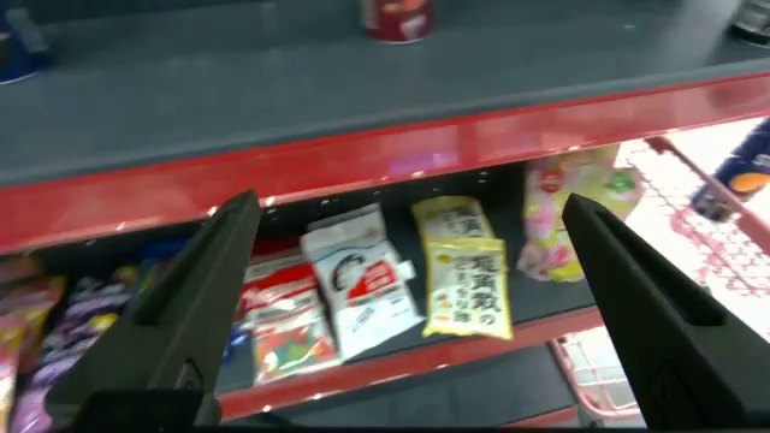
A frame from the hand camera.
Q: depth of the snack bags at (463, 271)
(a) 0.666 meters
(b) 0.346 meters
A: (a)
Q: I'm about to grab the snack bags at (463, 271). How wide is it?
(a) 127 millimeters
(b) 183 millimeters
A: (a)
